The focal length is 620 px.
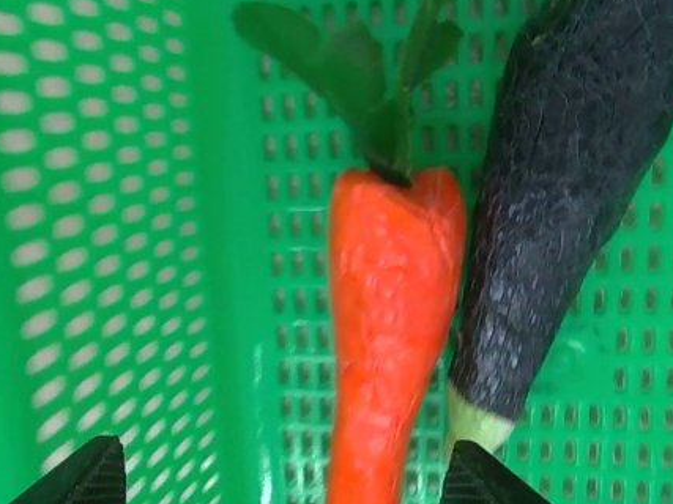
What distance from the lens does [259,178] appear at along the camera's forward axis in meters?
0.186

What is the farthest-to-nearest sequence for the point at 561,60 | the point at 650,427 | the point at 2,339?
1. the point at 650,427
2. the point at 561,60
3. the point at 2,339

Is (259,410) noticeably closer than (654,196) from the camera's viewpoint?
No

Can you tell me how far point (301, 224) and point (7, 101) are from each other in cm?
9.6

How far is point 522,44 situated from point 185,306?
0.110 m

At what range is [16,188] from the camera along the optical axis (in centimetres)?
11.4

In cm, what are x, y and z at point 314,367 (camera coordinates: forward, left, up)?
(19.6, 0.7, -3.7)

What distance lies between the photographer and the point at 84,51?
132mm

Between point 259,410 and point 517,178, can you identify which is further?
point 259,410

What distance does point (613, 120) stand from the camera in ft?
0.454

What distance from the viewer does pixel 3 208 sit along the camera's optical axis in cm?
11.1

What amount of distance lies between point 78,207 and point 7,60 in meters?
0.033

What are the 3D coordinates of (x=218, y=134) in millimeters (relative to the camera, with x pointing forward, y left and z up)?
(179, 35, 34)

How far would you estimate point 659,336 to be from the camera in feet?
0.593

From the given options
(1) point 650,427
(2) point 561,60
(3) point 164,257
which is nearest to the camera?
(2) point 561,60

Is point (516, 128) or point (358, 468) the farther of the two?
point (358, 468)

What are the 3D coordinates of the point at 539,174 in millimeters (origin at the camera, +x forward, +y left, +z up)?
(145, -46, 18)

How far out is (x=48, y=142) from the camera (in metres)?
0.122

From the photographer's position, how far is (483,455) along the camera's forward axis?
87 millimetres

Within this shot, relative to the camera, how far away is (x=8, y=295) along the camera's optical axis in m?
0.113

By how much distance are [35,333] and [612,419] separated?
15.9cm

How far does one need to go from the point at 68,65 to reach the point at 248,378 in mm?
109
